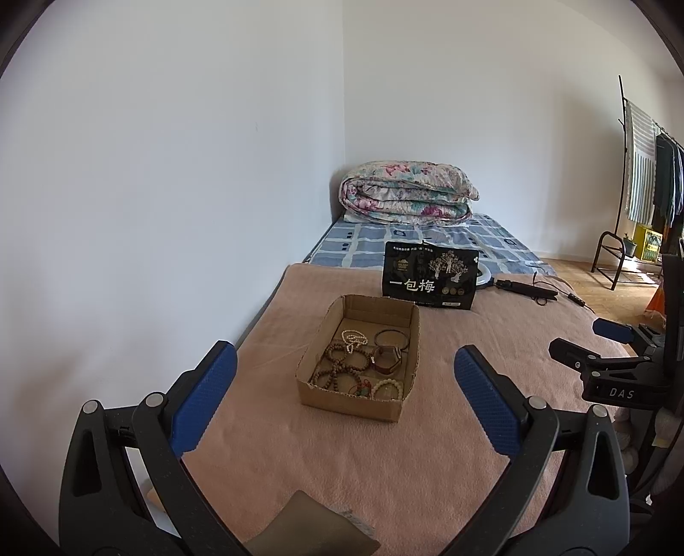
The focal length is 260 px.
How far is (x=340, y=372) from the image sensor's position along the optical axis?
0.429 meters

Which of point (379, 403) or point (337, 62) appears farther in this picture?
point (337, 62)

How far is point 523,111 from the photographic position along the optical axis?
4.280 ft

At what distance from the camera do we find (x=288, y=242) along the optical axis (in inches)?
31.74

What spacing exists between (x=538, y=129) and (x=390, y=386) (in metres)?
2.036

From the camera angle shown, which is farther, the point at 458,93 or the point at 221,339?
the point at 458,93

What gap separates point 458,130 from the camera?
4.842ft

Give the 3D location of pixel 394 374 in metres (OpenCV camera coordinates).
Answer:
(0.088, 0.181, 0.425)

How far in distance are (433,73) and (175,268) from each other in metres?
1.851

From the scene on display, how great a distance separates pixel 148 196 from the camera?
10.64 inches

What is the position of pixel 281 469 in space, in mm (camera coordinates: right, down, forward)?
(-82, 264, 269)

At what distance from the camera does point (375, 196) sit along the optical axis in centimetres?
129.3

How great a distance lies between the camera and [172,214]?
0.324 metres

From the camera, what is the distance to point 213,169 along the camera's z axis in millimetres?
404

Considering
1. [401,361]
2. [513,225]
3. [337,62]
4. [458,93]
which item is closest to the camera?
[401,361]

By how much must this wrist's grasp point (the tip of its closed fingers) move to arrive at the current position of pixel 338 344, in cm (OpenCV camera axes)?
(-0.9, 10.9, 36.3)

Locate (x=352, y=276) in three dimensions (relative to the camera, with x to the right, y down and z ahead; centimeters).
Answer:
(2.6, 1.8, 77.3)

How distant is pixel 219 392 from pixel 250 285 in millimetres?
513

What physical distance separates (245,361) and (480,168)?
5.918 feet

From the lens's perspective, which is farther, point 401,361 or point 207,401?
point 401,361

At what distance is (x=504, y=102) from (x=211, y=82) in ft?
6.151

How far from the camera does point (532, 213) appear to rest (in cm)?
160.1

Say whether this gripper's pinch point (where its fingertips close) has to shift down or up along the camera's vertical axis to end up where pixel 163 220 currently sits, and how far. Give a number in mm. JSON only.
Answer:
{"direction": "up", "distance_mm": 104}

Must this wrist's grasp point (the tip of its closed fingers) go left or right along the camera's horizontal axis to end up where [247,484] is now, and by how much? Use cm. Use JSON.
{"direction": "left", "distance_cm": 12.4}

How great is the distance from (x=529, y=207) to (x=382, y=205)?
123.7cm

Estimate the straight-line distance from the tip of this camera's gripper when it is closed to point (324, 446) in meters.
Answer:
0.276

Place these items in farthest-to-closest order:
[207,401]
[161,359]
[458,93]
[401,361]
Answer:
[458,93] > [401,361] > [161,359] > [207,401]
